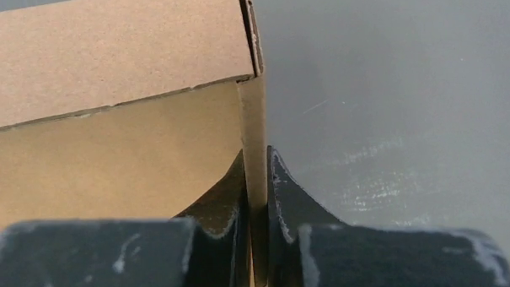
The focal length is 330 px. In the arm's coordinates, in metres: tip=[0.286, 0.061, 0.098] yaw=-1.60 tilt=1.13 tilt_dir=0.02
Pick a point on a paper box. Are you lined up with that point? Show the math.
Paper box: at (131, 91)
Spot straight below the gripper: (276, 170)
Error right in the picture ~ -0.022 m
Error up in the picture ~ 0.006 m
Picture right, in the arm's axes = (cos(yaw), sin(yaw)) = (cos(-1.60), sin(-1.60)) = (-0.029, -1.000)
Picture up, in the arm's axes = (-sin(yaw), cos(yaw)) = (1.000, -0.029)
Move = error right * picture right + error up * picture up = -0.022 * (-0.029, -1.000) + 0.006 * (1.000, -0.029) = (0.007, 0.022) m
Target = tip + move = (0.286, 0.061) + (0.007, 0.022) = (0.293, 0.083) m
Length of the move = sqrt(0.007**2 + 0.022**2) = 0.023 m
Lined up (within 0.02 m)? 0.023 >= 0.02, so no
